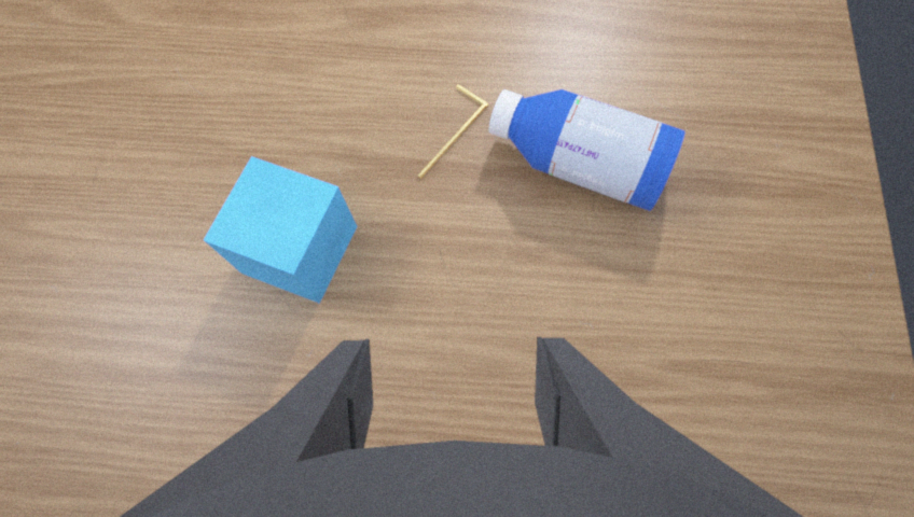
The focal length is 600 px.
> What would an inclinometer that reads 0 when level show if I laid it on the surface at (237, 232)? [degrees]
0
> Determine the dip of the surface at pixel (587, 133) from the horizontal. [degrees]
20
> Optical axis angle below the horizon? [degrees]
69
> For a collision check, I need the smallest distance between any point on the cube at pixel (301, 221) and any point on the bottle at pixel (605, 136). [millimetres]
106
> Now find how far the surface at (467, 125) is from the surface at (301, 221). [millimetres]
147
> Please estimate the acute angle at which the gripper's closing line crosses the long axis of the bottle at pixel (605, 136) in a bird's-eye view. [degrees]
25
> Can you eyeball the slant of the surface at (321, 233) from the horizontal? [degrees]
89
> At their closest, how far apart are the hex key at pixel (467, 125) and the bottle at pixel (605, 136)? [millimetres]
20
